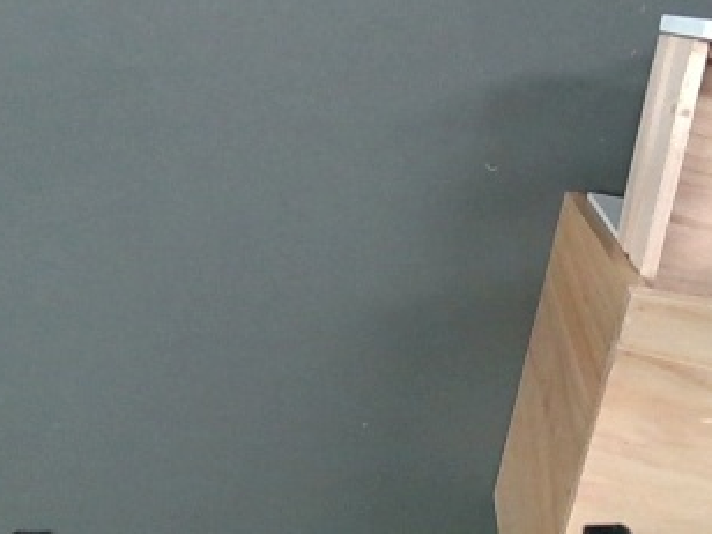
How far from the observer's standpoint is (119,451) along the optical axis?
0.724 meters

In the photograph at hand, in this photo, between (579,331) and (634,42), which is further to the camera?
(634,42)

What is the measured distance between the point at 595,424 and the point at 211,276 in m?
0.322

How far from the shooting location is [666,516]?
18.54 inches

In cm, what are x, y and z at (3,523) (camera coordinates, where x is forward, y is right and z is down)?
(75.3, -29.2, 21.3)

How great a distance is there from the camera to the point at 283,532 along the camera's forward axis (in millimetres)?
739

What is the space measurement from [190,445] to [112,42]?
1.030ft

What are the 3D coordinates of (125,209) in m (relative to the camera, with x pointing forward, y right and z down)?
(0.658, -0.167, -0.042)

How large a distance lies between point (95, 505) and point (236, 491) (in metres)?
0.118

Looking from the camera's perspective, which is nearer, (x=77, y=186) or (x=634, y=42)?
(x=634, y=42)

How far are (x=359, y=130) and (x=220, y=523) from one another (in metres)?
0.344

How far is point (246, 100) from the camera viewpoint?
0.627 meters

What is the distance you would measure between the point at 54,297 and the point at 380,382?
0.838ft

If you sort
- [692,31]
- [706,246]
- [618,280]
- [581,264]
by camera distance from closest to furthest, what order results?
[692,31] → [618,280] → [706,246] → [581,264]

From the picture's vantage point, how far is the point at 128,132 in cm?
64.0

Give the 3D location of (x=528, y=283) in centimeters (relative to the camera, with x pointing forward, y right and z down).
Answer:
(65.6, 12.7, 1.2)

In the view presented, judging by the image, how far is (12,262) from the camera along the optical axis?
67.7cm

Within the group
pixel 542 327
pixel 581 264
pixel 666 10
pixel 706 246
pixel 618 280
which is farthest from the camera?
pixel 542 327

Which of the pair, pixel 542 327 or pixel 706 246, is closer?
pixel 706 246

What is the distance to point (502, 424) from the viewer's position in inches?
27.29

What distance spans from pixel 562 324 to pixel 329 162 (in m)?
0.199

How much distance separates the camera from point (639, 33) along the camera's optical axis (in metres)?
0.594

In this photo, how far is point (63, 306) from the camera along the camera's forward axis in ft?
2.250
